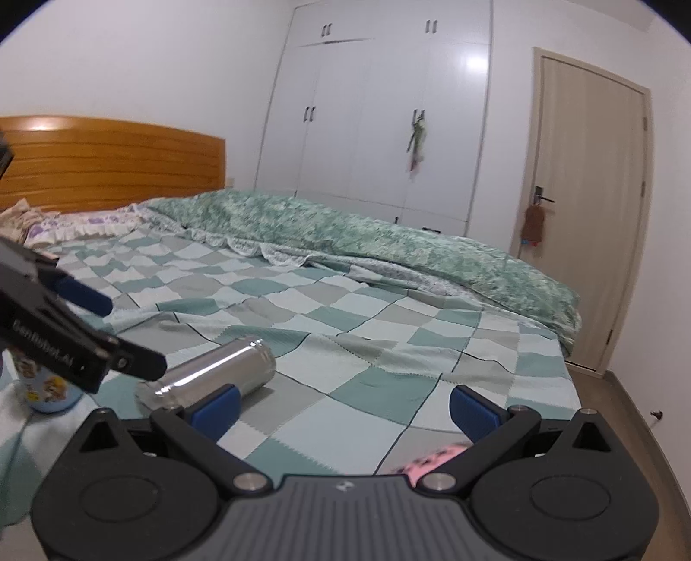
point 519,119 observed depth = 1.5 metres.
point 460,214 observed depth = 1.9 metres.
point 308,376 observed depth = 0.4 metres.
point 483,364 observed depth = 0.5 metres.
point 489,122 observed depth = 1.6 metres.
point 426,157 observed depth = 1.9 metres.
